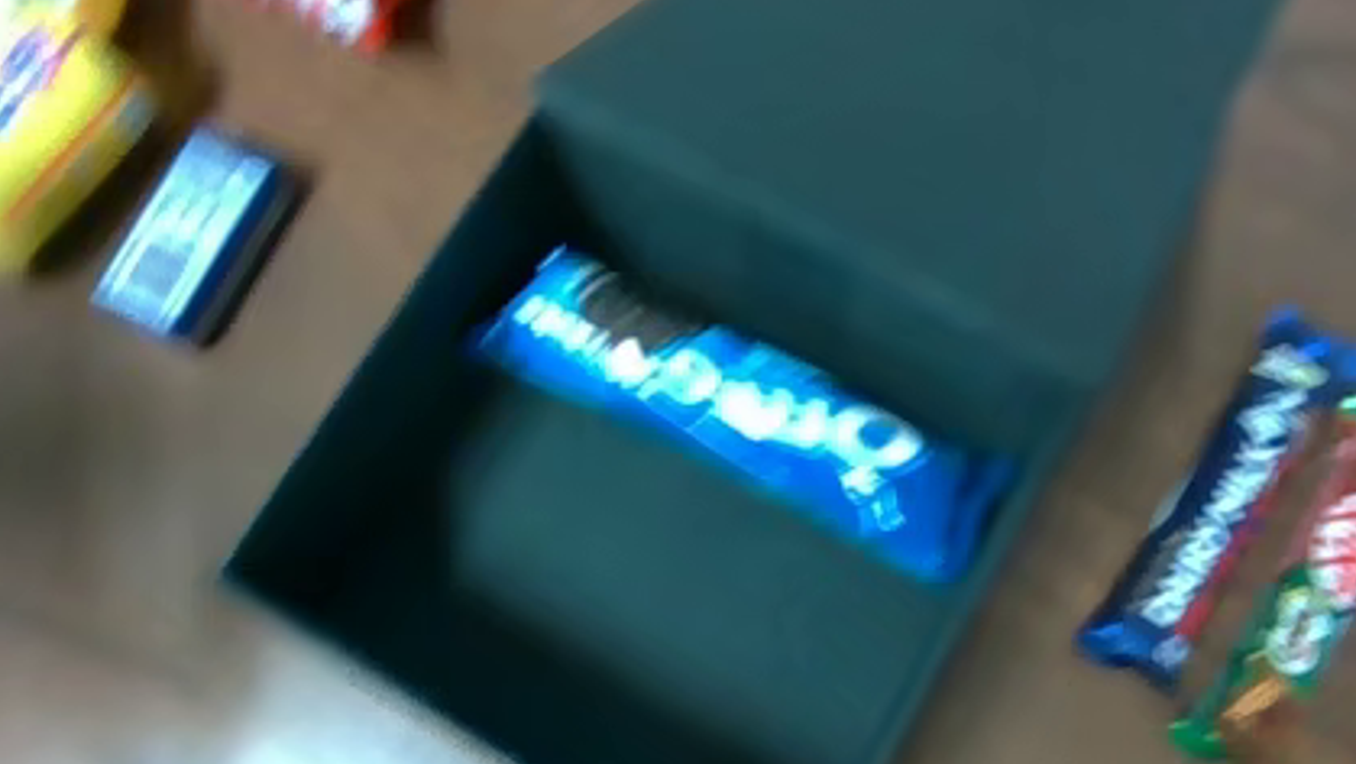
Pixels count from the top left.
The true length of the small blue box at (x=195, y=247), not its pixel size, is 7.8 centimetres.
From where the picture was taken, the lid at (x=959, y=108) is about 36.7 centimetres away.
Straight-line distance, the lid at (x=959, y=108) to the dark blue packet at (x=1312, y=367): 15.4 centimetres.
